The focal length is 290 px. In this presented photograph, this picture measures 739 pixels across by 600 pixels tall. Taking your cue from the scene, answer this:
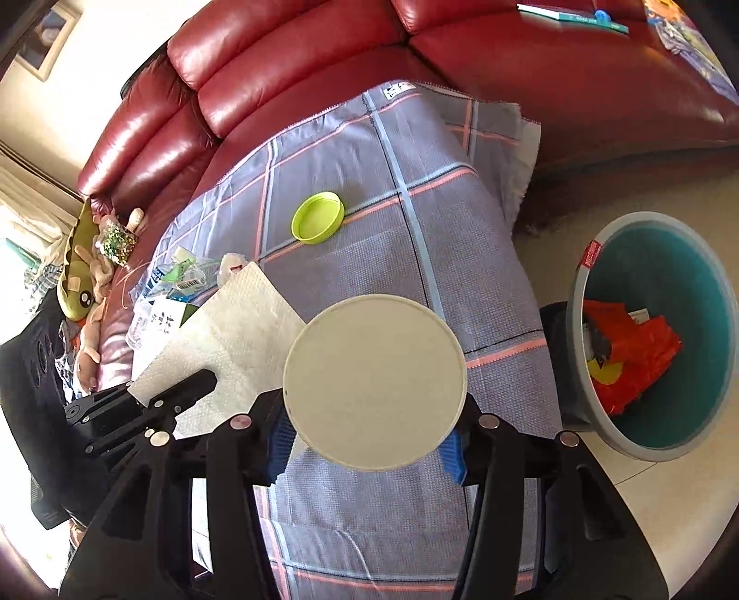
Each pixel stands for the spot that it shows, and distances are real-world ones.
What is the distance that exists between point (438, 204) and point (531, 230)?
1.826 ft

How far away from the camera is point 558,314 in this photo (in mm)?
410

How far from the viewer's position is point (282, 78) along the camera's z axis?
631 millimetres

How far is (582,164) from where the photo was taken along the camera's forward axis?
327 millimetres

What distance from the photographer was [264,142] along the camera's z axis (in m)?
0.40

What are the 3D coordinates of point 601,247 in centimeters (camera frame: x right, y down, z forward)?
(21.3, -4.6, 18.8)

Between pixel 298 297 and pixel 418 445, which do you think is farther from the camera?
pixel 298 297

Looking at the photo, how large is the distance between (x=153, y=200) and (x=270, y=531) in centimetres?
119.0

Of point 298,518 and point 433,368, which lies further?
point 298,518

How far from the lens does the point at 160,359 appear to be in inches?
5.93

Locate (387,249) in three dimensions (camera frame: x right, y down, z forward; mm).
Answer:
(18, -38, 222)

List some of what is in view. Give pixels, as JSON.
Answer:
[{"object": "jar", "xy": [373, 382]}, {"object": "bin", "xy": [600, 429]}]

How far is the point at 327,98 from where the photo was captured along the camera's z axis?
20.35 inches

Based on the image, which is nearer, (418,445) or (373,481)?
(418,445)

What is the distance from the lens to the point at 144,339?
25.4 centimetres

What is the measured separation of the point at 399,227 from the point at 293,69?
759 mm

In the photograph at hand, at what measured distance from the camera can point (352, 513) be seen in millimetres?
159

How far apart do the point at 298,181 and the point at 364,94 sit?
0.17 meters
